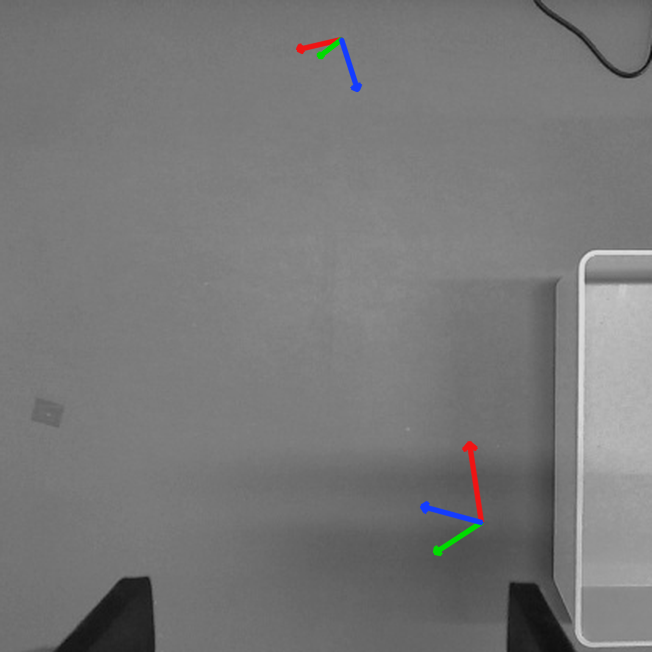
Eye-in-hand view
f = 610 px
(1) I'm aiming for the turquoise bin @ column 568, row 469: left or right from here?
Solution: Right.
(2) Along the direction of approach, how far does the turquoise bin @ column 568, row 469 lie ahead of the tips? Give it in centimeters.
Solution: 34.9 cm.
